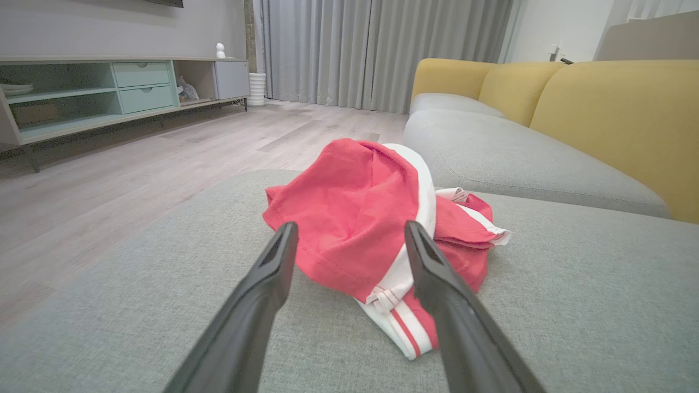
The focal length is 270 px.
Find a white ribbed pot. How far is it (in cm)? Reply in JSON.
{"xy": [258, 78], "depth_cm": 293.6}
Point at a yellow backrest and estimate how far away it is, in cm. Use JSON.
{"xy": [617, 108], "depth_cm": 86.2}
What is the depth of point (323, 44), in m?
3.32
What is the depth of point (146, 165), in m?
1.37
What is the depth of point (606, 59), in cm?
136.9
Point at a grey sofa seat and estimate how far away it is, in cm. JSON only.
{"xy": [486, 154], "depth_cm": 71.1}
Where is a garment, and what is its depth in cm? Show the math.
Position in the image: (350, 201)
Edges: (334, 289), (429, 173)
Size in pixels = sqrt((429 - 334)^2 + (289 - 173)^2) = 150 px
Real size ≈ 12.5 cm
Distance = focal length * real size / size in pixels = 270 * 12.5 / 150 = 22.5 cm
